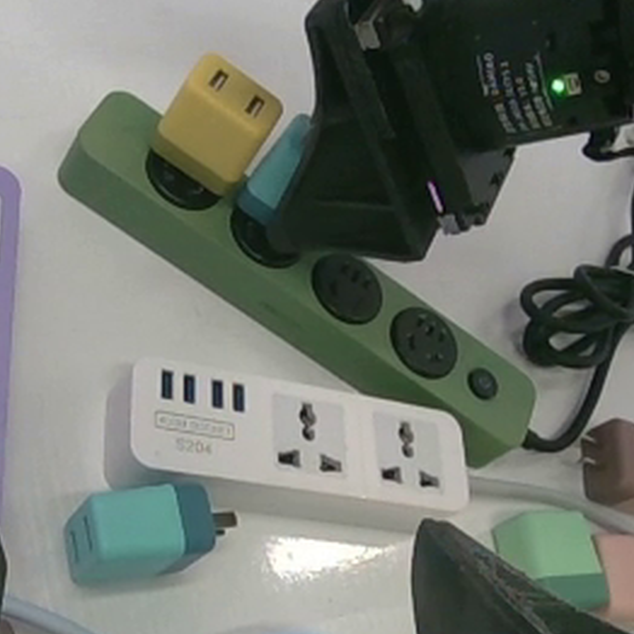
Prompt: Suppose someone exchanges the positions of the teal plug seen at x=548, y=545 and the yellow plug seen at x=218, y=117; where would the yellow plug seen at x=218, y=117 sit relative to the teal plug seen at x=548, y=545 in the photo, right or left?
Response: Right

Prompt: If you crop this photo from the bottom edge upward, is the teal plug seen at x=548, y=545 the last of the two to be cut away, compared with the yellow plug seen at x=218, y=117?
Response: No

Prompt: If you cut out the yellow plug seen at x=218, y=117 and the teal plug seen at x=548, y=545 and pasted them in a row reversing their left-to-right order, which would be leftmost, the yellow plug seen at x=218, y=117 or the teal plug seen at x=548, y=545?
Response: The teal plug

